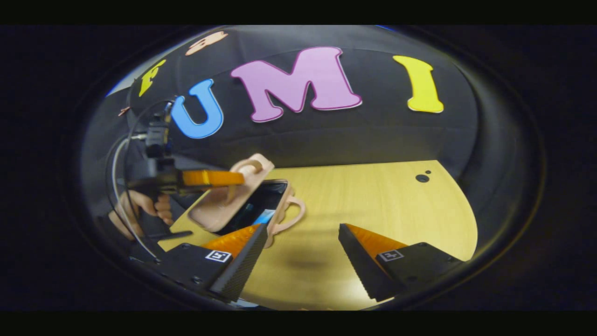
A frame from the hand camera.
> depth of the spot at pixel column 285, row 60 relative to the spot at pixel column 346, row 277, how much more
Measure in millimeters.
About 115 millimeters.
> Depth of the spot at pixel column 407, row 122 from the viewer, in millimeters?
About 404 millimeters.
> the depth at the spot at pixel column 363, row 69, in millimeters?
About 321 millimeters.
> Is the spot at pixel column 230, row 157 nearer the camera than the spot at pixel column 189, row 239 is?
No.
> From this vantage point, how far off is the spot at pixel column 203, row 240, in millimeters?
About 392 millimeters.
